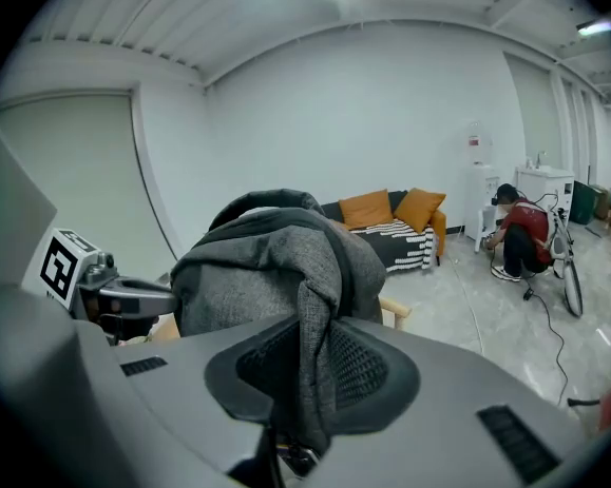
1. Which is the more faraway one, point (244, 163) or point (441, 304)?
Point (244, 163), it's more distant.
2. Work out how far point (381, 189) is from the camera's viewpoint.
7 ft from the camera.
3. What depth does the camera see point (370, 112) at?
Somewhere near 5 ft.
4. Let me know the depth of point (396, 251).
Approximately 5 ft.
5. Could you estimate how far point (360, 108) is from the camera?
5 ft.
